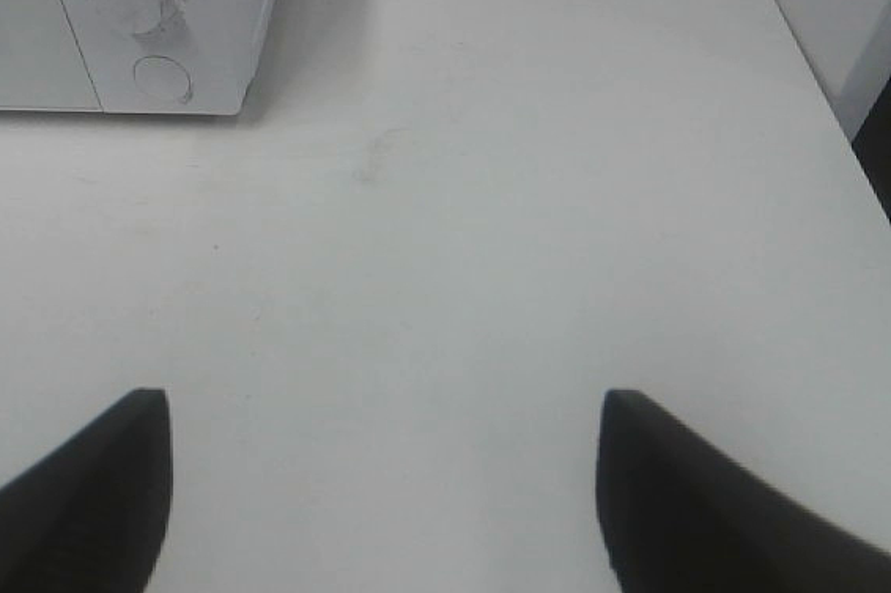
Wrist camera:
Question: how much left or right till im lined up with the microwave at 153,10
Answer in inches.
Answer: Left by 4.9 in.

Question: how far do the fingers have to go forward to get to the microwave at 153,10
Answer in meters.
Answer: 0.362 m.

